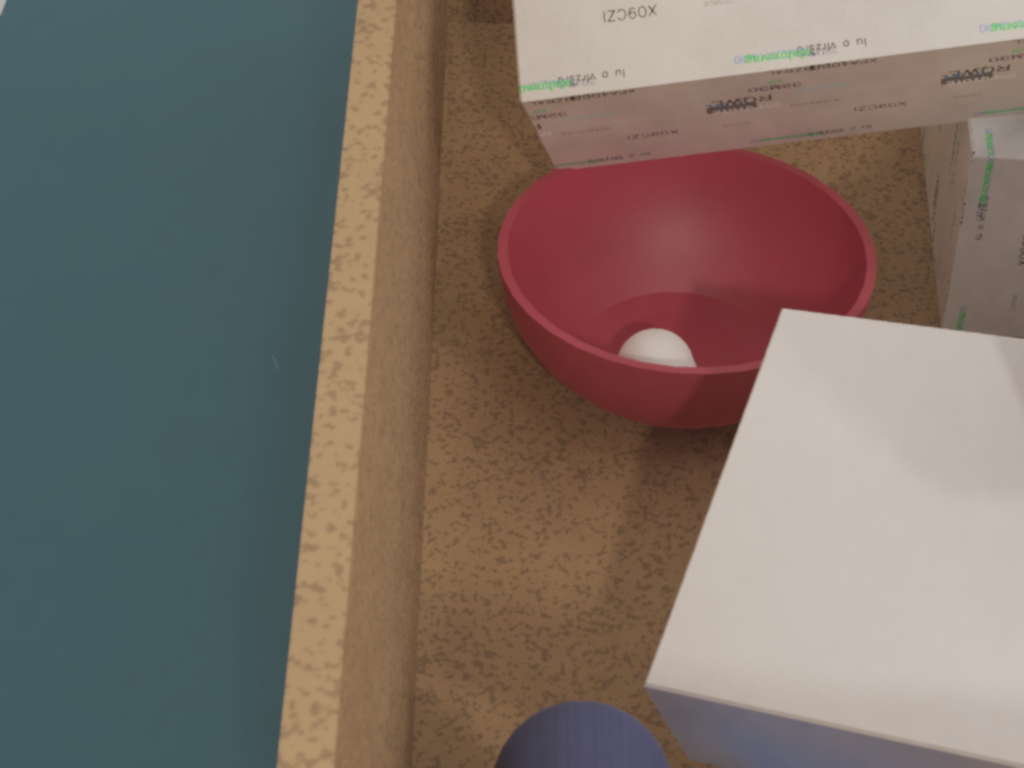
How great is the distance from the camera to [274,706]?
61.1 cm

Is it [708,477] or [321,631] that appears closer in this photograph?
[321,631]

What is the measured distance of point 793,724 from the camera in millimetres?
512

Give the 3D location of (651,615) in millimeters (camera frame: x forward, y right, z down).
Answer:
(634, 40, 67)

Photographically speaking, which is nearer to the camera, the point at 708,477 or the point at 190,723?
the point at 190,723

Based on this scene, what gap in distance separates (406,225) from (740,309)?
0.224 meters

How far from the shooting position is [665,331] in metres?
0.686

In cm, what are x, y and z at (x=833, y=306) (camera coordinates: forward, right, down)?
(70.4, 10.3, -2.5)

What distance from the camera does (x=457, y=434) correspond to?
2.268ft

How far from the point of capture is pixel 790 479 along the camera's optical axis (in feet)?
1.786

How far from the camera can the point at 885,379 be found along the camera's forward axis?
0.552m

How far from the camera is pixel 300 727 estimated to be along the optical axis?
0.322m

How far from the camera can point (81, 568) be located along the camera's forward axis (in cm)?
65.0

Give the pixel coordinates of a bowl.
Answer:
(677, 275)

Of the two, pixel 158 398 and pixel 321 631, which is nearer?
pixel 321 631

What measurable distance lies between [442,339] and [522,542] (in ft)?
0.318

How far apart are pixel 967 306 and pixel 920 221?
64 millimetres

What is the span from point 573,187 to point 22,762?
25.9cm
